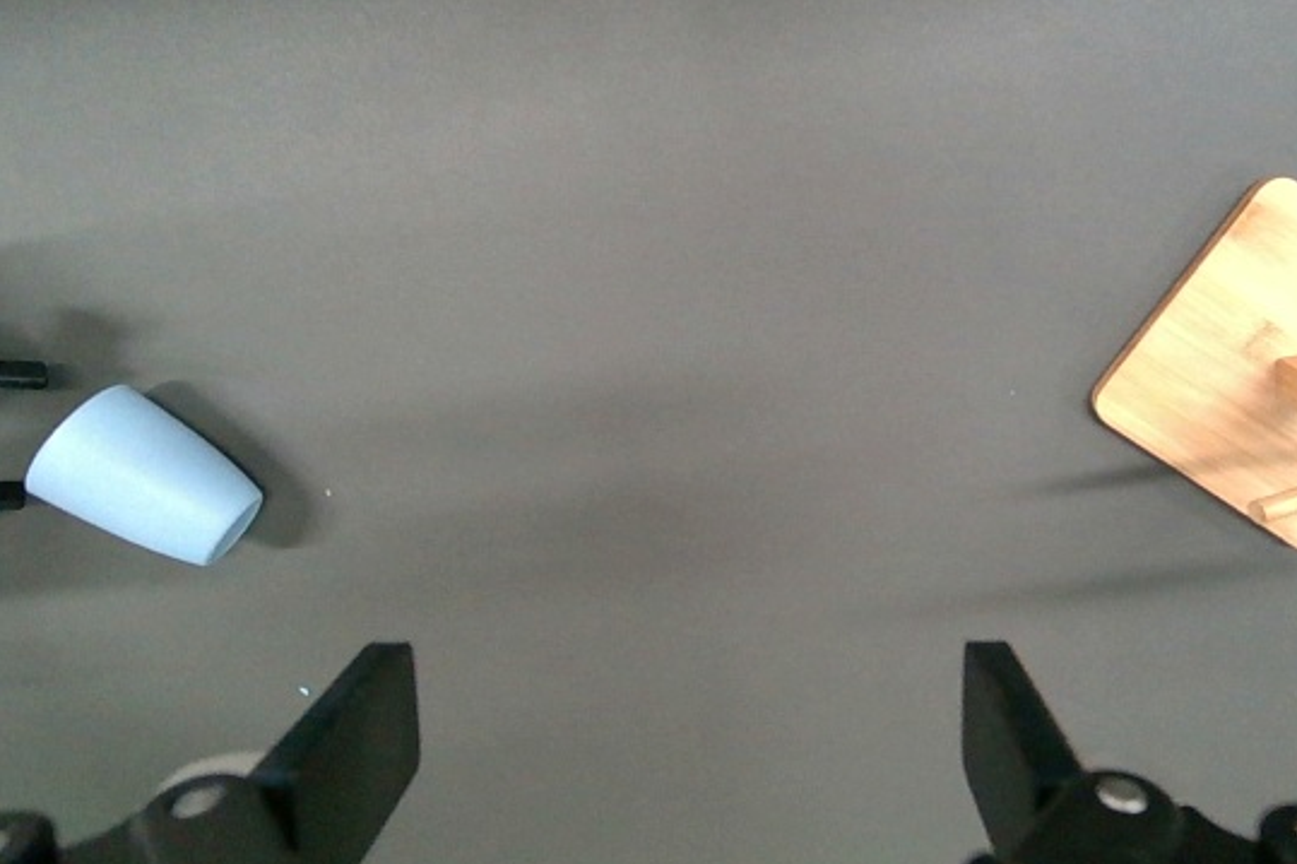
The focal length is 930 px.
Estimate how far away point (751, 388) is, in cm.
55.5
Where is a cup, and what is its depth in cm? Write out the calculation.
Location: (126, 468)
Endpoints: (115, 533), (184, 425)
Span in pixels = sqrt((184 - 115)^2 + (533 - 425)^2) = 128 px
Physical span ≈ 7.3 cm
Distance = focal length * physical span / span in pixels = 930 * 7.3 / 128 = 53.0 cm
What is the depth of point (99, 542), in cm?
62.7
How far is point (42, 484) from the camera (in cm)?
54.3
